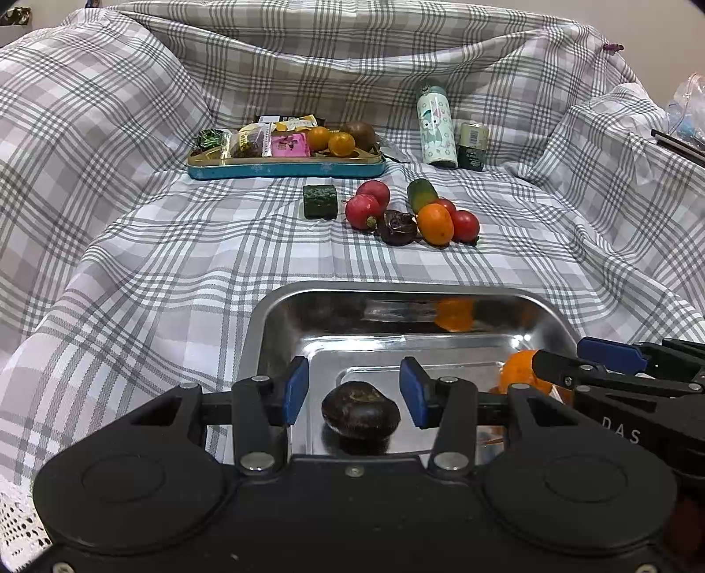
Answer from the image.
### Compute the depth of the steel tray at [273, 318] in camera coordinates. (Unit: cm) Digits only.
22.2

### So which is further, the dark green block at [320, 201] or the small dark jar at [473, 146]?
small dark jar

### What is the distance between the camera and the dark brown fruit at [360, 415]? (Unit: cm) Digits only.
15.0

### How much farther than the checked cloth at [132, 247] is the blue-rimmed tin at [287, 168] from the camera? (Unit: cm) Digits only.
16.5

